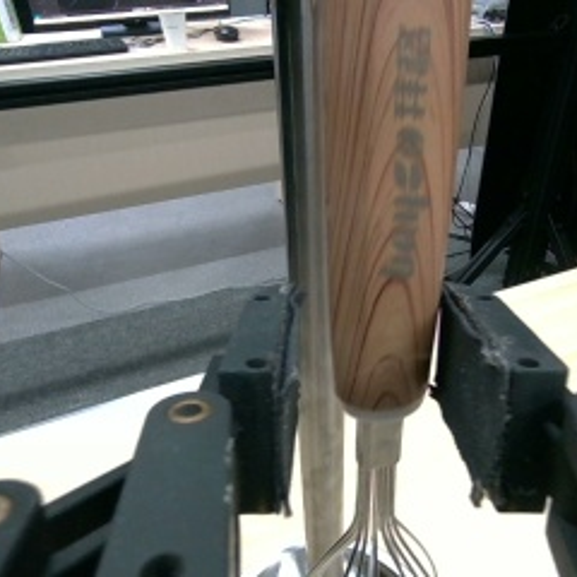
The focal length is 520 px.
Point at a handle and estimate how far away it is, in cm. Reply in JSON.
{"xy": [393, 42], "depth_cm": 7.9}
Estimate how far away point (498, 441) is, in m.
0.080
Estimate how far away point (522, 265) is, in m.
1.616
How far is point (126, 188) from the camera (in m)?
1.489
